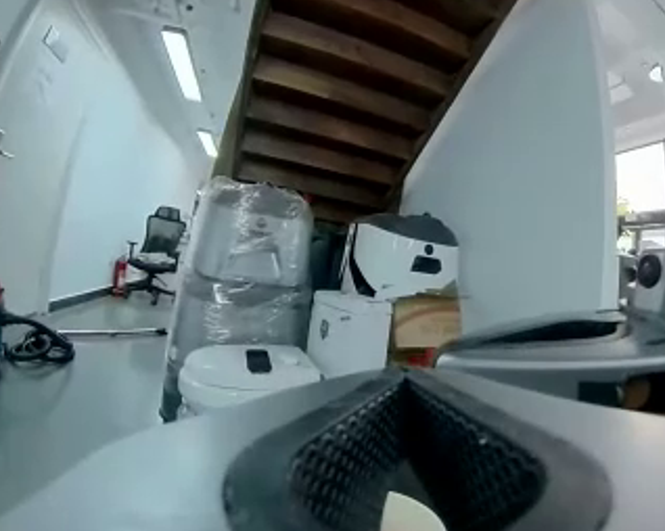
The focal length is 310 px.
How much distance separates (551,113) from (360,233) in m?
1.099

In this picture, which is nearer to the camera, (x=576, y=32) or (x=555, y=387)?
(x=555, y=387)

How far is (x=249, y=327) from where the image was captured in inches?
54.33

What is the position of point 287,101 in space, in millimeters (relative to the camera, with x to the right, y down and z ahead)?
(-333, -1069, 1932)

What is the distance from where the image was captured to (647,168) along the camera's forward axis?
12.686 feet

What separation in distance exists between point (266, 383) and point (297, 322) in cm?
49.2

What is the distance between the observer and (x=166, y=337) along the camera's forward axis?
2.553 m

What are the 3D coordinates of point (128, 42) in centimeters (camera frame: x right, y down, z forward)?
(-202.0, -193.4, 234.2)

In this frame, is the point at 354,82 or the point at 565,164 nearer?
the point at 565,164

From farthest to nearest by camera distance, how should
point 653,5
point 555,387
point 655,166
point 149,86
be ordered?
point 655,166
point 149,86
point 653,5
point 555,387

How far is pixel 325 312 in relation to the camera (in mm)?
1241

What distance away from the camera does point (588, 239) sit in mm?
918

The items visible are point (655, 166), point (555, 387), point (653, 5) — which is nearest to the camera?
point (555, 387)

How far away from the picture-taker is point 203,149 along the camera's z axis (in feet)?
15.944

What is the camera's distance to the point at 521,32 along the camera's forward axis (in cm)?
123.9

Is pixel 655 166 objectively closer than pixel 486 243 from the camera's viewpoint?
No

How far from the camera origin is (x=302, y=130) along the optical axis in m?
2.006

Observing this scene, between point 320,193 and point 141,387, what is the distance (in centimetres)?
177.6

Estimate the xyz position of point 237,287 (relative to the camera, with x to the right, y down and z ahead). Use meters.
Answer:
(-0.403, 0.097, 1.366)

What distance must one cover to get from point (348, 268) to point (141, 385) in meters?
1.337

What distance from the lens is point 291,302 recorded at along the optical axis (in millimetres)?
1426

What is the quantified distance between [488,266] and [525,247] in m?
0.260

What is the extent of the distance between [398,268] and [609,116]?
3.754ft
